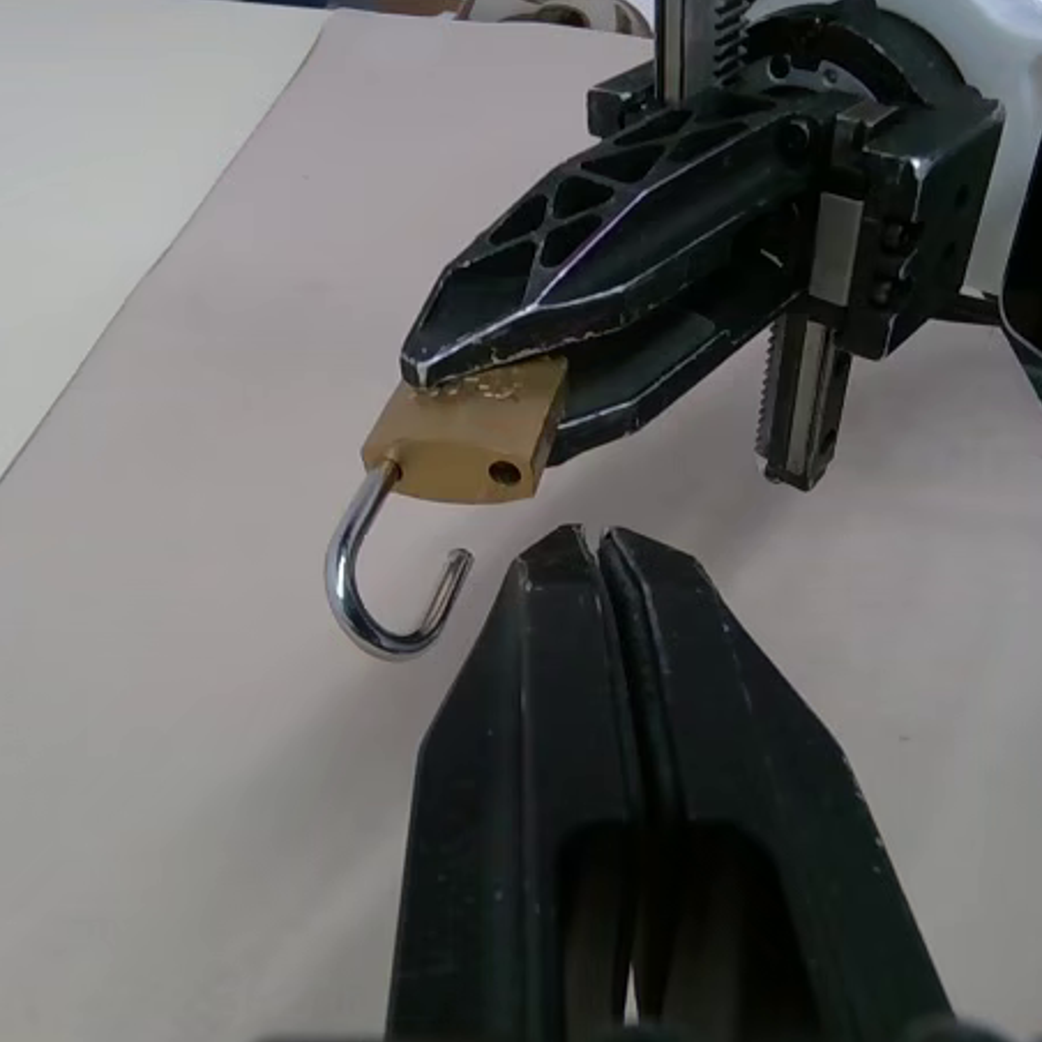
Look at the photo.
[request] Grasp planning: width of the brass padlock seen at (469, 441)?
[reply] 17 millimeters
